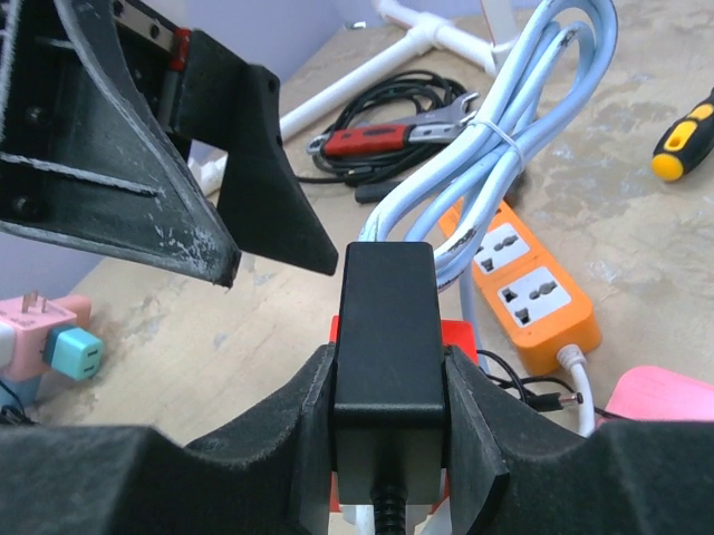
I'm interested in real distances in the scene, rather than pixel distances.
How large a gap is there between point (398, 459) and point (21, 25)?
171 millimetres

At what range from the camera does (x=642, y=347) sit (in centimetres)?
26.0

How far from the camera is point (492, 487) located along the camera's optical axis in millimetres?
70

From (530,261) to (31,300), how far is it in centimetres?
48.3

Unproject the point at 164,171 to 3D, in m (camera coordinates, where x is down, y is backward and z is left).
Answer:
(-0.031, -0.160, 0.061)

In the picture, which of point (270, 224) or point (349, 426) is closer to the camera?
point (349, 426)

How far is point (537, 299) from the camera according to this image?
27.7 centimetres

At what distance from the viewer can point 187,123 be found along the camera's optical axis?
0.239 metres

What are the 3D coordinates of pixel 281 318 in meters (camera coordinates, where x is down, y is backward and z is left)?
(0.044, -0.427, 0.064)

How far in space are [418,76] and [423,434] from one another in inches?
21.53

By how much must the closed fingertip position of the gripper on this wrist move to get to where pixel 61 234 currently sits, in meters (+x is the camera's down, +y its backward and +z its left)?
(-0.039, -0.017, 0.106)

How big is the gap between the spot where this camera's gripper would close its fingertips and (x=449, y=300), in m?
0.209

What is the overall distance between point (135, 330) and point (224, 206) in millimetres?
324

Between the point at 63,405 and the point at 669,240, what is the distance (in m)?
0.561

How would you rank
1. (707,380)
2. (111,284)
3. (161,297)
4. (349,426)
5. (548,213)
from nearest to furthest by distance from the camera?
(349,426) → (707,380) → (548,213) → (161,297) → (111,284)

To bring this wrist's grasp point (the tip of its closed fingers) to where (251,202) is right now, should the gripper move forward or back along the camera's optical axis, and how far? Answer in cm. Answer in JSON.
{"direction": "forward", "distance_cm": 11.6}

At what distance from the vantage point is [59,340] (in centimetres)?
49.1

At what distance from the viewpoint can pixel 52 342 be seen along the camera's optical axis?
1.619 feet

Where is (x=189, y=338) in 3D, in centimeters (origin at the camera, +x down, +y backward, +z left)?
(6.8, -47.6, 15.9)

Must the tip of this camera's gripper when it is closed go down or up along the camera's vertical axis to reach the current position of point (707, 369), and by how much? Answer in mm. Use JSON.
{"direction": "down", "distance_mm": 25}

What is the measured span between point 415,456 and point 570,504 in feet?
0.252

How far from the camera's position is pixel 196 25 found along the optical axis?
722 millimetres

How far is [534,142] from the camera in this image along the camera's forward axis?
0.204 m

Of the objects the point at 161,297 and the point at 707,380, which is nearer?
the point at 707,380

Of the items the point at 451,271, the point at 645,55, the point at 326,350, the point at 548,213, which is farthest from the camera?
the point at 645,55

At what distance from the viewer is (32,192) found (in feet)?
0.564

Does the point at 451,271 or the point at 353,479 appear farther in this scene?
the point at 451,271
